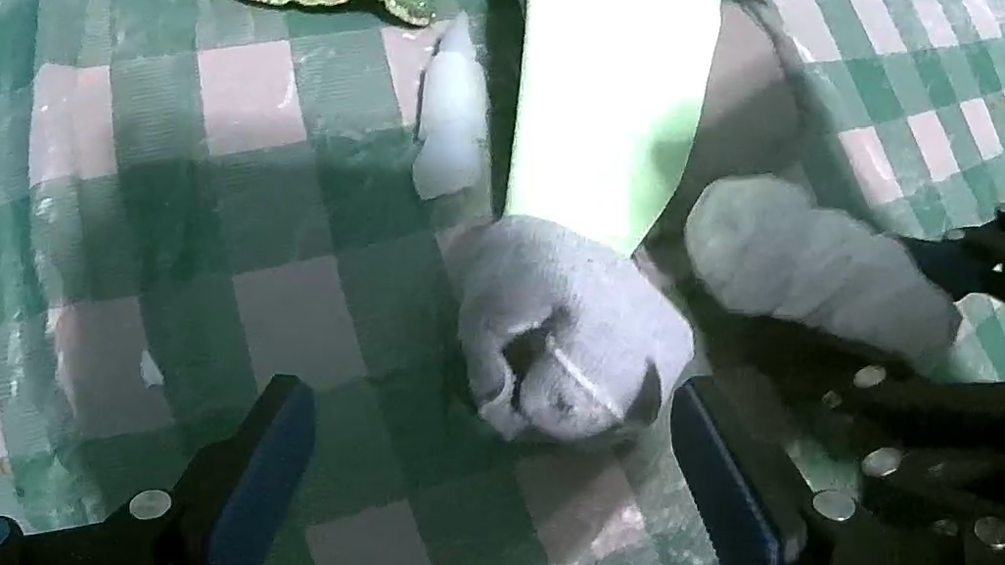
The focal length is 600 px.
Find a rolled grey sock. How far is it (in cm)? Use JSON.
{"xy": [567, 329], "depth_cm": 12.8}
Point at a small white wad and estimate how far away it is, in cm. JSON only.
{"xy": [453, 112], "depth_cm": 17.2}
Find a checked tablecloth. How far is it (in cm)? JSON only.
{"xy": [180, 151], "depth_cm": 15.3}
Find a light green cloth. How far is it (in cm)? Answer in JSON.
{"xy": [619, 53], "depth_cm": 16.4}
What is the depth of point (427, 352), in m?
0.162
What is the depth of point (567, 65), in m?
0.156
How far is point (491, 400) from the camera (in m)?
0.140
